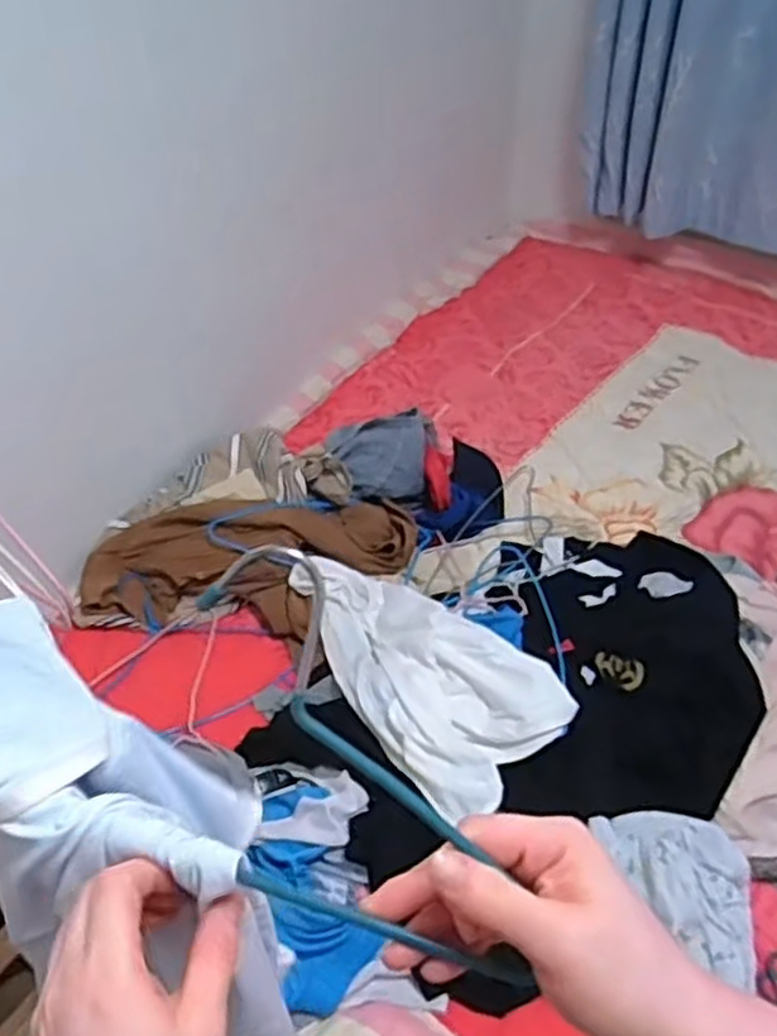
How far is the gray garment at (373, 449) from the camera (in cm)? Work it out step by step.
Endpoints: (323, 443), (435, 443)
Real span ≈ 18.0 cm
Span in the image = 435 - 323 = 112 px
Focal length ≈ 860 px
Distance from the camera = focal length * real span / span in the image = 860 * 18.0 / 112 = 138.2 cm
